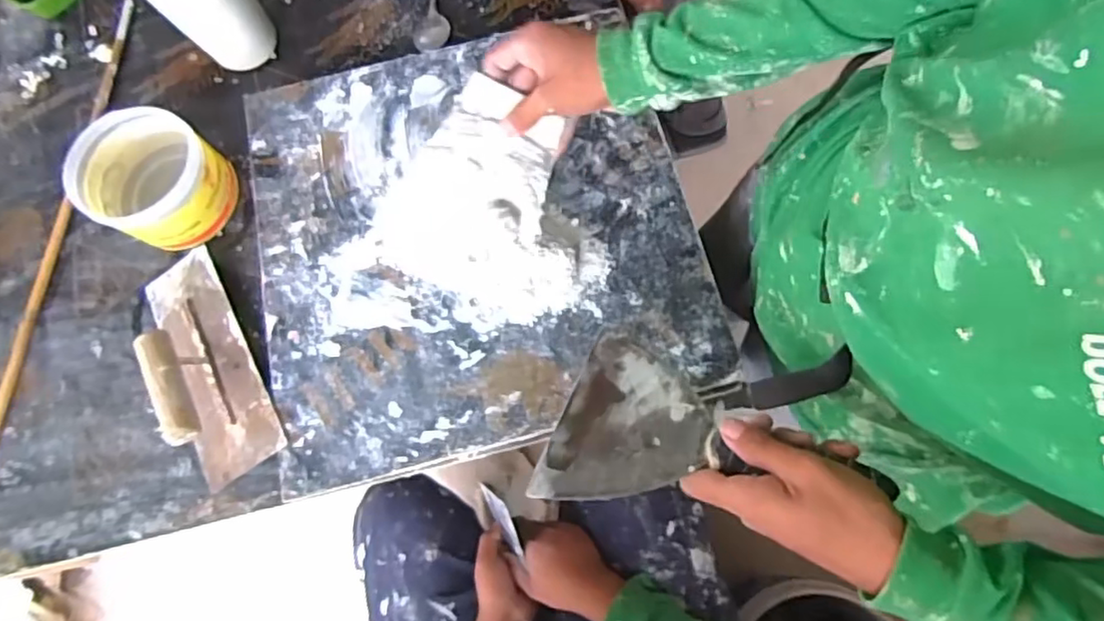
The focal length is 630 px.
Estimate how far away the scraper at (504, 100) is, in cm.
50.8
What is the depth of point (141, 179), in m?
0.569
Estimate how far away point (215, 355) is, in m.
0.528
